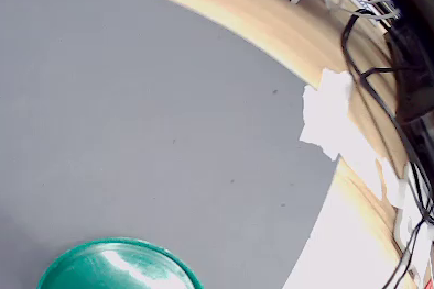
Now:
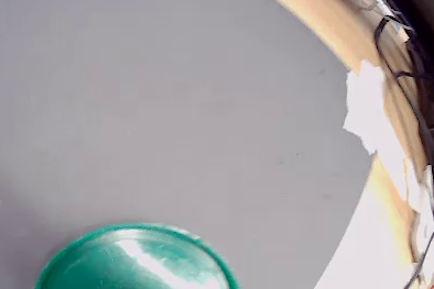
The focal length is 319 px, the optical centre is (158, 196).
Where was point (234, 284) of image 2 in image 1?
[198, 284]
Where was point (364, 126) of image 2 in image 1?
[324, 136]
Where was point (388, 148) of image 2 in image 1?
[354, 152]
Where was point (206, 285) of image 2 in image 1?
[173, 285]
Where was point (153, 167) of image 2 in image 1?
[123, 192]
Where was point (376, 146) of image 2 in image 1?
[338, 151]
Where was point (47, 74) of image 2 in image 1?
[37, 121]
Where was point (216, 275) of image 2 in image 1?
[181, 277]
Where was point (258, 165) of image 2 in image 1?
[212, 183]
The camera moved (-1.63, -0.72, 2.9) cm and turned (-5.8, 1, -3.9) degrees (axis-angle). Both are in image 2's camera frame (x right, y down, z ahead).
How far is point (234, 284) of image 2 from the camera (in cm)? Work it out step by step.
Same point in image 1: (198, 284)
Lens distortion: too large to triangulate
Depth by eye ≈ 11.5 cm
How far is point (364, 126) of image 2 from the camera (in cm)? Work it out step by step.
Same point in image 1: (324, 136)
Lens distortion: too large to triangulate
Depth by eye ≈ 13.5 cm
